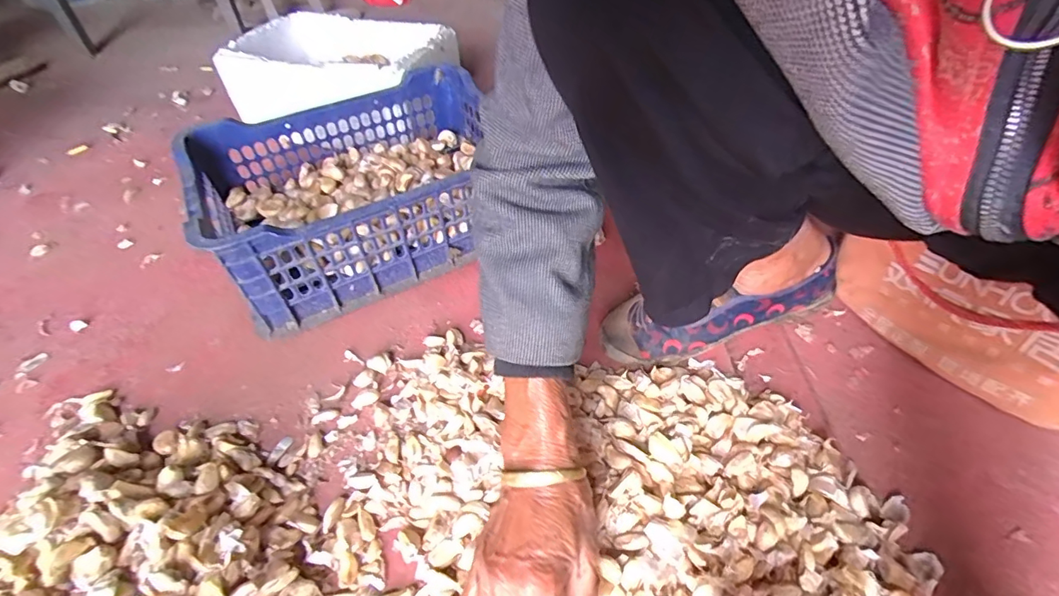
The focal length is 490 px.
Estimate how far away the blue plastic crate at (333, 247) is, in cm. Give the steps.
Edge pixels: (184, 208), (478, 136)
Real size ~ 38.7 cm
Size in pixels = sqrt((478 - 184)**2 + (208 - 136)**2) = 303 px
Depth = focal length * real size / size in pixels = 490 * 38.7 / 303 = 62.6 cm
